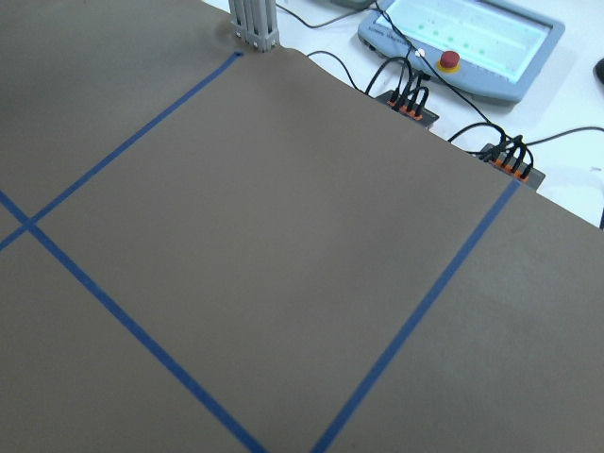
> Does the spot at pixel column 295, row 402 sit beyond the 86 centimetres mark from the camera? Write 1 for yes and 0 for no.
0
